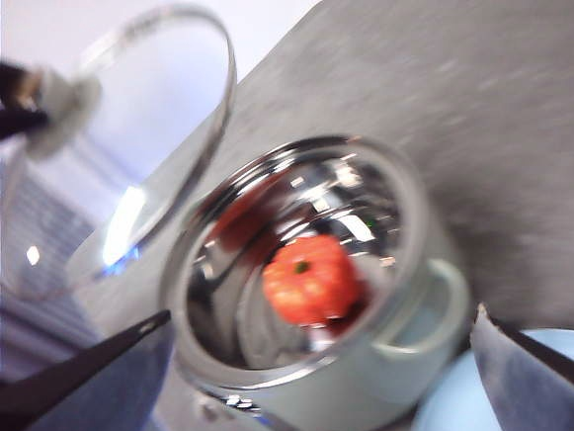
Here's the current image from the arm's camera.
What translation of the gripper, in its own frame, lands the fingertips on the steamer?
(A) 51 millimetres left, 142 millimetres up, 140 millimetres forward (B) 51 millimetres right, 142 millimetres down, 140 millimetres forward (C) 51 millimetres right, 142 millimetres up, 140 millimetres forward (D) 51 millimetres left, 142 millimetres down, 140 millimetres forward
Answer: B
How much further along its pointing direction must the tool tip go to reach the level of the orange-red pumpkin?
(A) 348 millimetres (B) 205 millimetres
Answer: B
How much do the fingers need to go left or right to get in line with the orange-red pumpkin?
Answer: 12 millimetres left
